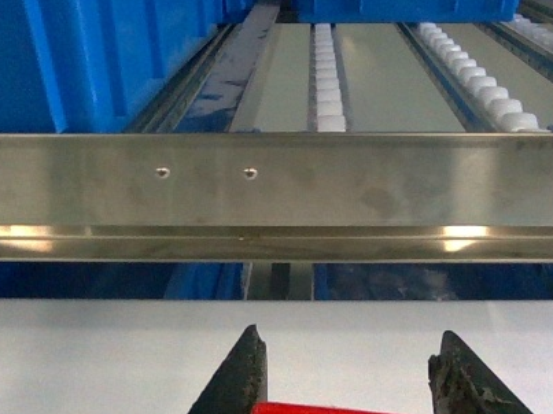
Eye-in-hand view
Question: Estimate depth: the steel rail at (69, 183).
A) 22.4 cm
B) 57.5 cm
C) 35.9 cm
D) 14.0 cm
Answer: C) 35.9 cm

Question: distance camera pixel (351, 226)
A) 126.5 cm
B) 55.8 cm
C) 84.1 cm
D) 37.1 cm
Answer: D) 37.1 cm

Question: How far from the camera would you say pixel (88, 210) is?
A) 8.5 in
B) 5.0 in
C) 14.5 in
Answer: C) 14.5 in

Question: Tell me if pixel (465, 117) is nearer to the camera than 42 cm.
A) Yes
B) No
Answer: B) No

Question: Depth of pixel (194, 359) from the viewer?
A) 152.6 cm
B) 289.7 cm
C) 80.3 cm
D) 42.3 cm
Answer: D) 42.3 cm

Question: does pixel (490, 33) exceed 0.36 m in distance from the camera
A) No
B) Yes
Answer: B) Yes

